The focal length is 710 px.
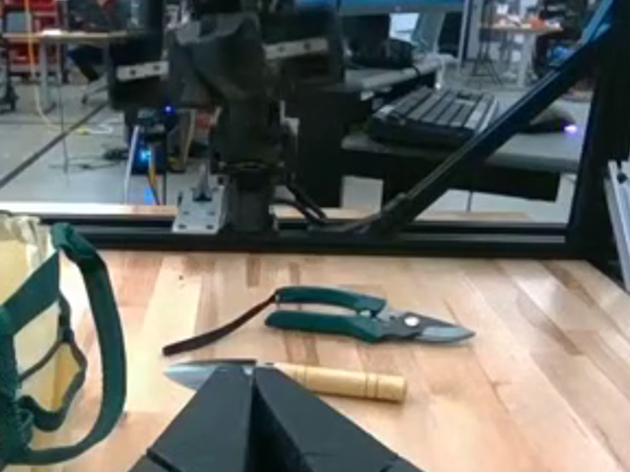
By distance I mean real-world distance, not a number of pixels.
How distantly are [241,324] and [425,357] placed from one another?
0.500ft

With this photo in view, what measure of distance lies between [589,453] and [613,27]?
1.429ft

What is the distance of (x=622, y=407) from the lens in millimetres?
533

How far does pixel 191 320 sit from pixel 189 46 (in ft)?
0.753

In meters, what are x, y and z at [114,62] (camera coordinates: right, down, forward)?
(-0.163, -0.141, 0.563)

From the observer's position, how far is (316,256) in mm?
776

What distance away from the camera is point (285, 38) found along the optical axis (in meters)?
0.558

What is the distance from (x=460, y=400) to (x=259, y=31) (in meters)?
0.305

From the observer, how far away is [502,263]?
78.6 centimetres

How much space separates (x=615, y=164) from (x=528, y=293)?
172mm

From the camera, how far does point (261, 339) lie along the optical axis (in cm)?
58.4

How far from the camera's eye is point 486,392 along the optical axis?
53.6 cm

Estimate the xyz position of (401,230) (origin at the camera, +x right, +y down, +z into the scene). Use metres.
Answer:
(0.092, -0.005, 0.824)

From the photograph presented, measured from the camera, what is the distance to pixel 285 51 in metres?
0.560

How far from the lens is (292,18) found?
55.5 cm

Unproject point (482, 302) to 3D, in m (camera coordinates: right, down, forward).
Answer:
(0.150, 0.062, 0.688)

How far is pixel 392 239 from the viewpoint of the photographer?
0.802m

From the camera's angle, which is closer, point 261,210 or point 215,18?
point 215,18

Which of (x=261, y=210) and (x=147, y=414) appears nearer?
(x=147, y=414)

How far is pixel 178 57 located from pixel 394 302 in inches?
11.75
